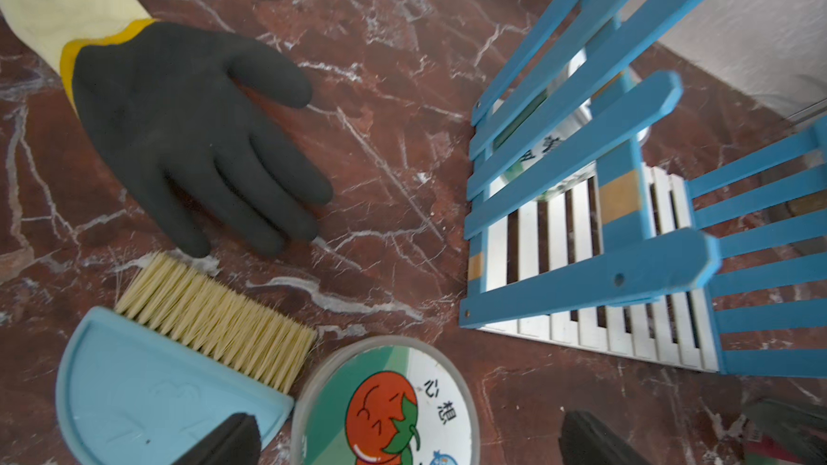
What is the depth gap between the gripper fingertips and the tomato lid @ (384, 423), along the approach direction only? 2.7 cm.
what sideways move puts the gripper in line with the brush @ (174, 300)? 13.8 cm to the left.
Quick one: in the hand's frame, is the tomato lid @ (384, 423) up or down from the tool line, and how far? 3.5 cm down.
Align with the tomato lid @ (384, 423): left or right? Left.
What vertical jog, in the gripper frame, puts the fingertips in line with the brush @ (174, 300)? 2.1 cm down.
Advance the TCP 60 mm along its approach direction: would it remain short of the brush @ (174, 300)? Yes.
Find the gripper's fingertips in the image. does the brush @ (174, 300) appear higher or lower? Higher.
